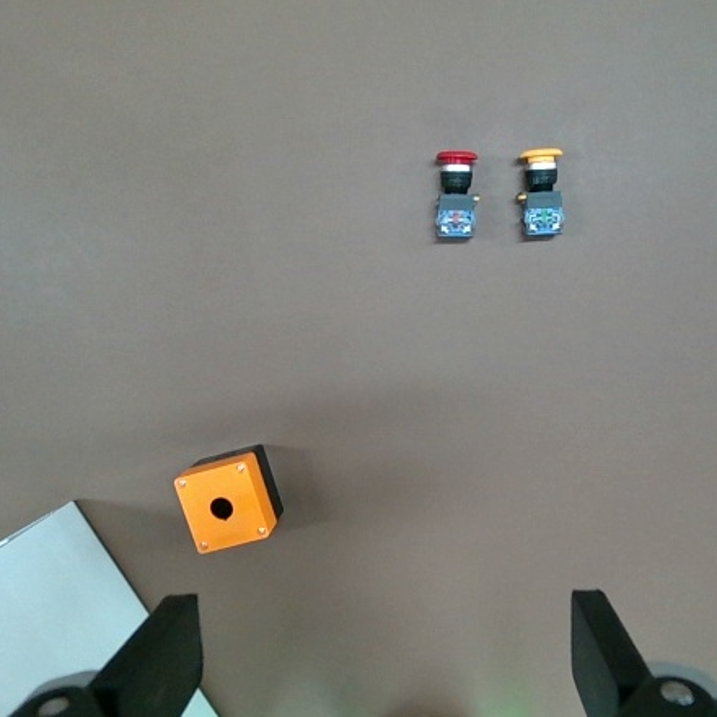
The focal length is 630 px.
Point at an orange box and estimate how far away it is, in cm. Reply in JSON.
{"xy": [225, 492], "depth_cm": 58.8}
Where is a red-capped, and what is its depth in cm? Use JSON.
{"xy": [458, 155], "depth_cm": 57.0}
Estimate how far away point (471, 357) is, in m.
0.628
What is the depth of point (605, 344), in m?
0.624
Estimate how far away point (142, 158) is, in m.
0.599
